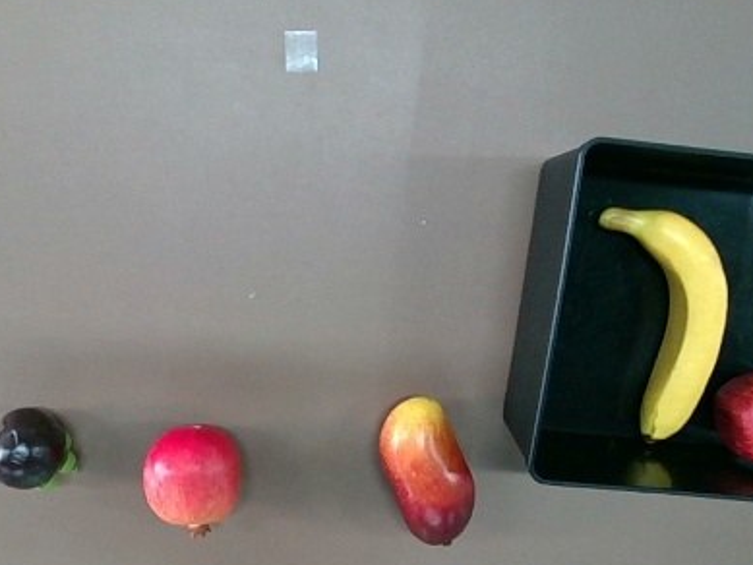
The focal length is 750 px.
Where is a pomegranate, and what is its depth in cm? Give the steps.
Pixel: (194, 459)
Edge pixels: (192, 426), (192, 535)
Size in the image = 535 − 426 = 109 px
Real size ≈ 8.4 cm
Distance from the camera = focal length × real size ÷ size in the image = 750 × 8.4 ÷ 109 = 57.8 cm
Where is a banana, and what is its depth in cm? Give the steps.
Pixel: (680, 246)
Edge pixels: (654, 210), (694, 410)
Size in the image = √((694 − 654)² + (410 − 210)²) = 204 px
Real size ≈ 15.9 cm
Distance from the camera = focal length × real size ÷ size in the image = 750 × 15.9 ÷ 204 = 58.5 cm
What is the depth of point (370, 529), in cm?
63.6
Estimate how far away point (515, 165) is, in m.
0.583
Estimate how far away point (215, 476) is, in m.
0.566
